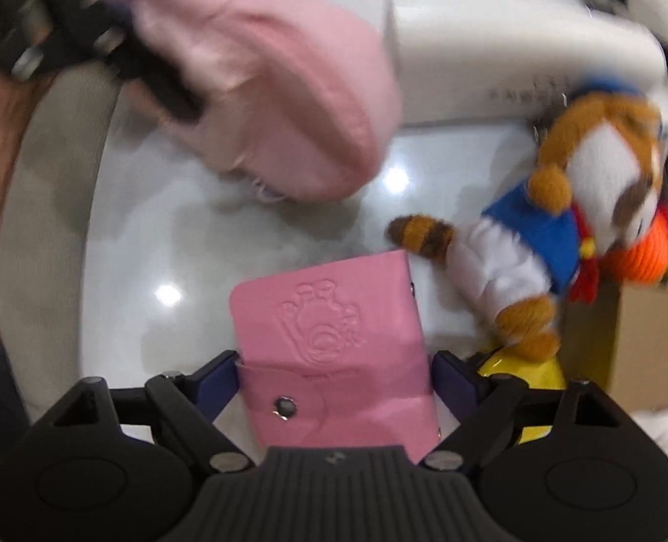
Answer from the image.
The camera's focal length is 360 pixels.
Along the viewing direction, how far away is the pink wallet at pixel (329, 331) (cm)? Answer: 10.9 cm.
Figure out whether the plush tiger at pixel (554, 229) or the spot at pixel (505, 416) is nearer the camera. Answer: The spot at pixel (505, 416).
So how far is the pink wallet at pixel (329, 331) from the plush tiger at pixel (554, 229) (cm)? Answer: 9.0 cm.
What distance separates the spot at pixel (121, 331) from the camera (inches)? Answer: 5.7 in.
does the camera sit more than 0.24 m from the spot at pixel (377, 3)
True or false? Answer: False.
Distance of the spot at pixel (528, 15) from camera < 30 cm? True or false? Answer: True.
